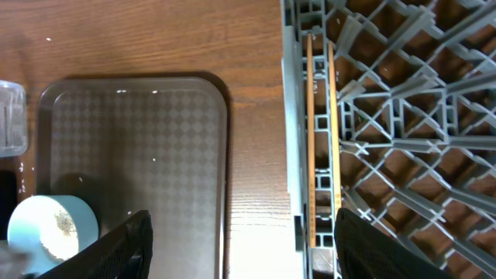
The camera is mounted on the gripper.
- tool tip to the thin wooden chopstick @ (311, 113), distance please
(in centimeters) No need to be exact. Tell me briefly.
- 21 centimetres, roughly.
